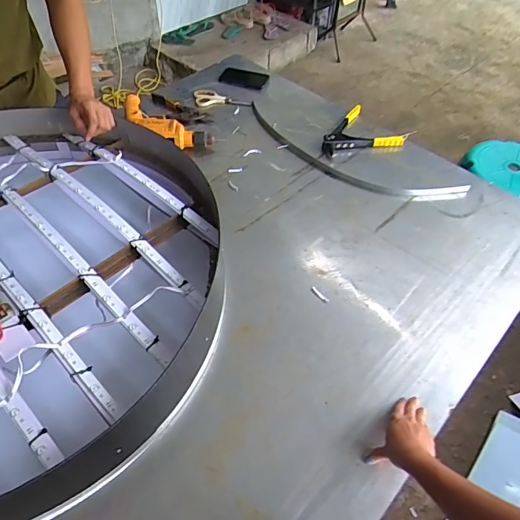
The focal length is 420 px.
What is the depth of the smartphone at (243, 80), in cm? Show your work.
Edges: (220, 74), (267, 83)
Physical size across the line of sight ≈ 16.8 cm
Apparent size = sqrt((267 - 220)^2 + (83 - 74)^2) = 48 px
Distance = focal length * physical size / apparent size = 420 * 16.8 / 48 = 147.0 cm
